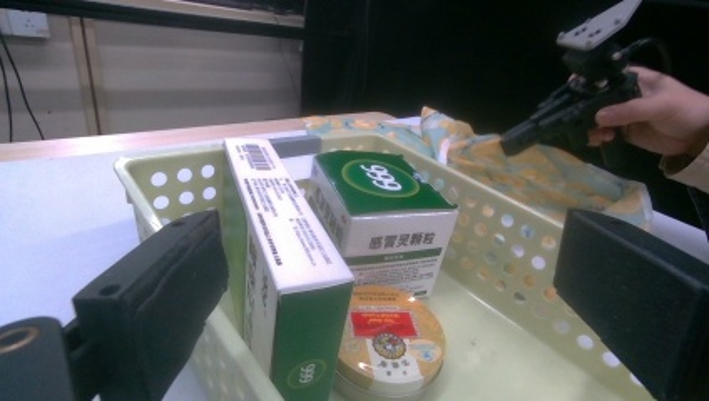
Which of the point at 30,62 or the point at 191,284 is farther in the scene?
the point at 30,62

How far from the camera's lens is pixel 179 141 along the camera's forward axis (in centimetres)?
47.9

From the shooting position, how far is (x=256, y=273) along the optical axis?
0.489 ft

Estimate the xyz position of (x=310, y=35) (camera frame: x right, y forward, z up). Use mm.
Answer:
(-173, 1463, 665)

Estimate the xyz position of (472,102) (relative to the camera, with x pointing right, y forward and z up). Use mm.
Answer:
(334, 1010, 272)

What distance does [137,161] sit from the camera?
0.678 ft

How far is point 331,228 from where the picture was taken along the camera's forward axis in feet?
0.75

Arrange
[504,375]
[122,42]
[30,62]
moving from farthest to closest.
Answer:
[122,42] > [30,62] > [504,375]

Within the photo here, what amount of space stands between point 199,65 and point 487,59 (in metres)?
1.15

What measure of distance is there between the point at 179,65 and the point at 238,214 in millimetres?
1519

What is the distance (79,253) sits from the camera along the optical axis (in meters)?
0.25

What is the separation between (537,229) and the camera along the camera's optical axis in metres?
0.23

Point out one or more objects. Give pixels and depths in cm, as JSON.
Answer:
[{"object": "tall box", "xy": [285, 268], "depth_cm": 12.8}]

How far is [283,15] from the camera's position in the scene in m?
1.52

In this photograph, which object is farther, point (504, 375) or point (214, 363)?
point (504, 375)

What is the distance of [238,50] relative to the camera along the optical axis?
159.2cm

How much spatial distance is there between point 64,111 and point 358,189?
1.46 metres

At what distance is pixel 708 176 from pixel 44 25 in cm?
158.4
